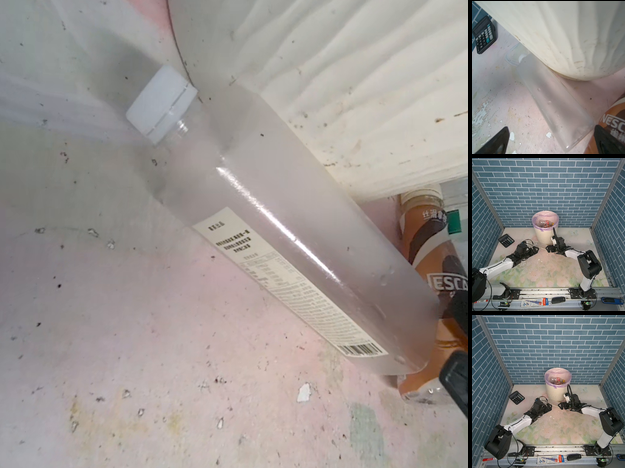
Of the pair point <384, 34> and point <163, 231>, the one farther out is point <163, 231>.
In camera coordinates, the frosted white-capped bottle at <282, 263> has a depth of 200 mm.
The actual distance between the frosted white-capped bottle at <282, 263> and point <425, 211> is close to 169 mm.
